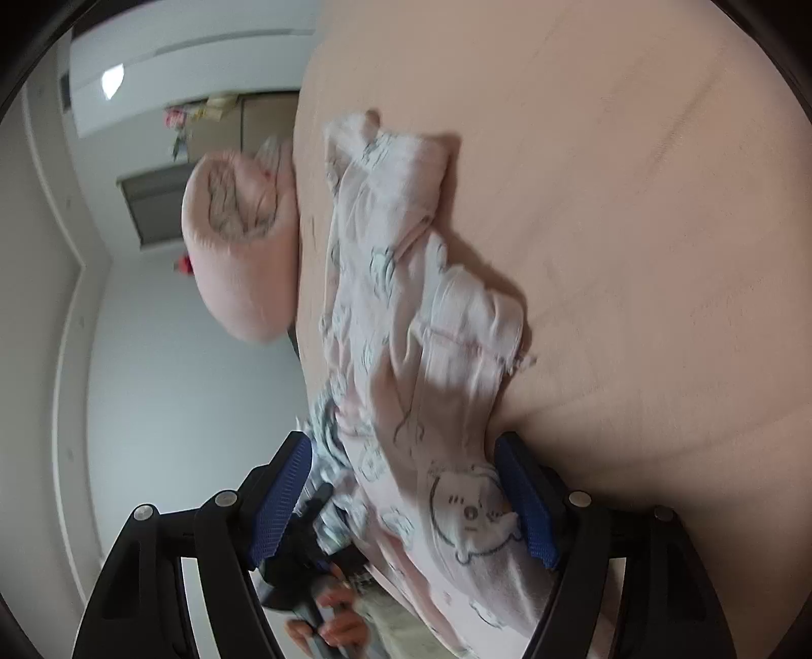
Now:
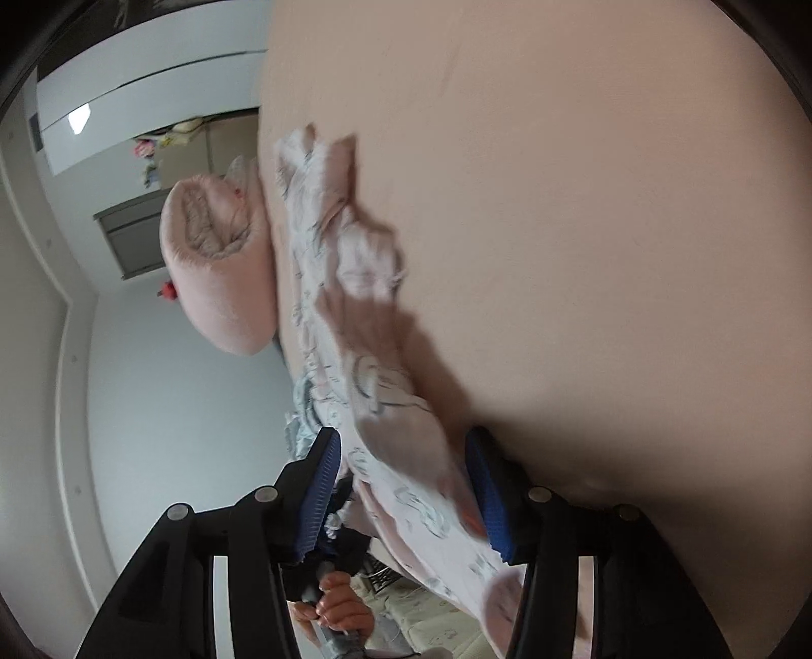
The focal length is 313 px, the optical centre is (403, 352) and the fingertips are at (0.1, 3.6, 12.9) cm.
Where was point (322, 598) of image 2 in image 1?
[324, 619]
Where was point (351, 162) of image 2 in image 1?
[447, 172]
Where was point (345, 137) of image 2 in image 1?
[440, 134]
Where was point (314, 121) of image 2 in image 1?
[379, 107]
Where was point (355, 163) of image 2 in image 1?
[454, 174]
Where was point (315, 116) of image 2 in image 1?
[380, 100]
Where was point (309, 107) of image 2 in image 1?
[373, 88]
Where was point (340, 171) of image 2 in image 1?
[432, 181]
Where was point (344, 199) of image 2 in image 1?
[430, 218]
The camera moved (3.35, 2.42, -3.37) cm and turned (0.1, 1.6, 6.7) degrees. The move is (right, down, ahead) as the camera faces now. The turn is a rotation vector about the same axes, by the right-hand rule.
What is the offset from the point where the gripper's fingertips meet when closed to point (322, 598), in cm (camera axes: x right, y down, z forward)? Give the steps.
In image 1: (324, 619)
Lens distortion: too large to triangulate
Estimated depth: about 23.3 cm
Right of the camera: about -8.1 cm
Down from the camera: about 24.7 cm
Offset = (right, down, depth) - fingertips = (-8.1, 24.7, 23.3) - (0.1, 3.6, 12.9) = (-8.2, 21.1, 10.4) cm
Between the fingers? no
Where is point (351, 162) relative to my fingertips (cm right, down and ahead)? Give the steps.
In image 1: (447, 172)
Lens distortion: too large to triangulate
Estimated depth: about 13.8 cm
Right of the camera: about -2.7 cm
Down from the camera: about -9.7 cm
Offset = (right, down, depth) - fingertips = (-2.7, -9.7, 13.8) - (0.1, 3.6, 12.9) = (-2.8, -13.3, 0.9) cm
Between the fingers? no
